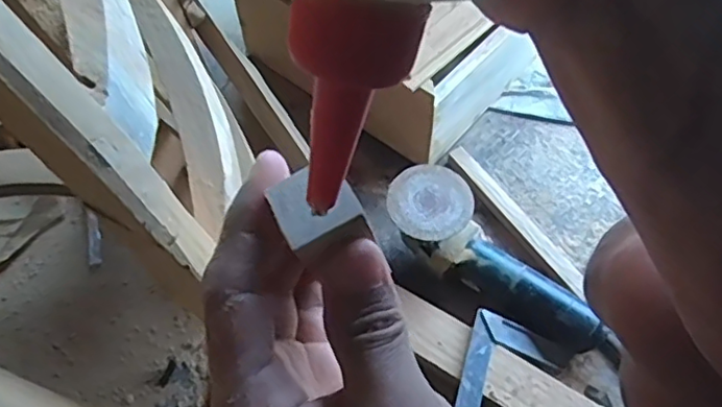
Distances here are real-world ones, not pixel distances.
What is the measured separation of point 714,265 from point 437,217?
1.689 ft

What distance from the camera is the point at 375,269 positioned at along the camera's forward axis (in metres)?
0.197

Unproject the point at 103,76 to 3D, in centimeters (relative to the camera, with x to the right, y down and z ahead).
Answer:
(-8.3, -4.1, 21.0)

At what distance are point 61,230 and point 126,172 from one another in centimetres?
72.5

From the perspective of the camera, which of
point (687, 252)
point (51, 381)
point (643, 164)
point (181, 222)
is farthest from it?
point (51, 381)

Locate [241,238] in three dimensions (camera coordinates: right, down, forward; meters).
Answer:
(-0.036, 0.010, 0.194)

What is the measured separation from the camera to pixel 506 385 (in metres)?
0.688

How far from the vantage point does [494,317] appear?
71.9cm

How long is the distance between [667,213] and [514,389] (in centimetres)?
53.2

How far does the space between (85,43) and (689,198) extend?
0.196 metres

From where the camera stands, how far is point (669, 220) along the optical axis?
197 mm

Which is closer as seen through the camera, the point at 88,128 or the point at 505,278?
the point at 88,128

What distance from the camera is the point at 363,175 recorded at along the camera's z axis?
0.871 m

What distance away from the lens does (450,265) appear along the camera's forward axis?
749 mm

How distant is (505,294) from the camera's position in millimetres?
739

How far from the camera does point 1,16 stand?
0.178 m

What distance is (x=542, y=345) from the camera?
28.94 inches

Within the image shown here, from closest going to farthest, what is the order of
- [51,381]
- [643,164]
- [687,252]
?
[643,164]
[687,252]
[51,381]

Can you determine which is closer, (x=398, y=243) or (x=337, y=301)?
(x=337, y=301)

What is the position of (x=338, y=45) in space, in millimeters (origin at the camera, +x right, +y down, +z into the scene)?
(-5, -37, 149)

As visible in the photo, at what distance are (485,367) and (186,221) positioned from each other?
1.737 feet

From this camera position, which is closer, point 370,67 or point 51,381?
point 370,67
